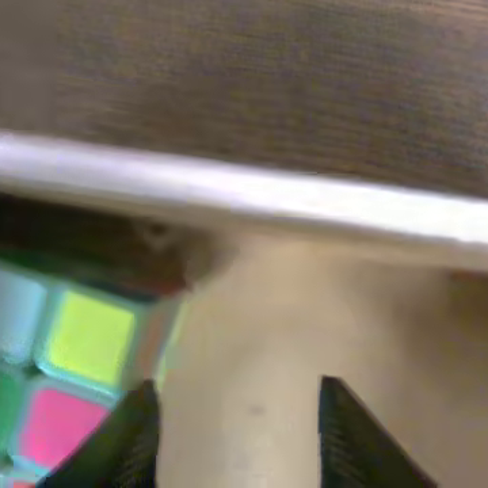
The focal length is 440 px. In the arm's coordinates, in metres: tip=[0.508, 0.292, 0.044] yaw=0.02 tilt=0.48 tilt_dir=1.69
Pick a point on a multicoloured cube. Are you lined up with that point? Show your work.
Multicoloured cube: pixel (3, 350)
Spot straight below the gripper: (234, 358)
Offset right in the picture: about -0.045 m
Offset up in the picture: about 0.012 m
Picture right, in the arm's axes = (cos(yaw), sin(yaw)) = (cos(0.02), sin(0.02)) = (1.000, 0.020)
Picture up, in the arm's axes = (-sin(yaw), cos(yaw)) = (-0.020, 1.000)
Move = offset right * picture right + offset up * picture up = -0.045 * (1.000, 0.020) + 0.012 * (-0.020, 1.000) = (-0.045, 0.011) m
Target = tip + move = (0.508, 0.292) + (-0.045, 0.011) = (0.463, 0.303) m
Distance to move = sqrt((-0.045)^2 + 0.011^2) = 0.046 m
Lined up (within 0.02 m)? 0.046 >= 0.02, so no
